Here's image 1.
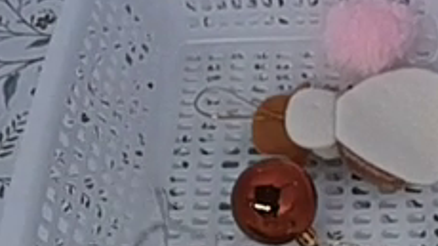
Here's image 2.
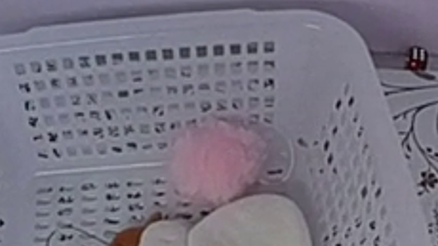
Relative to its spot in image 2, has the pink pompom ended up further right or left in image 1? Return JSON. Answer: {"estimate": "right"}
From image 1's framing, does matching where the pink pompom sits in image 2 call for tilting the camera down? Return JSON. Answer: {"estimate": "no"}
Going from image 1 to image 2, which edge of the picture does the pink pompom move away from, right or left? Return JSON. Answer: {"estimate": "right"}
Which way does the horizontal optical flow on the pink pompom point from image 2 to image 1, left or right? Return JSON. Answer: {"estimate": "right"}
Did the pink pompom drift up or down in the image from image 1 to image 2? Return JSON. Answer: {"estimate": "down"}
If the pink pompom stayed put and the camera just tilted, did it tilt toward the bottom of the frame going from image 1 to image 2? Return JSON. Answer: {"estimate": "no"}
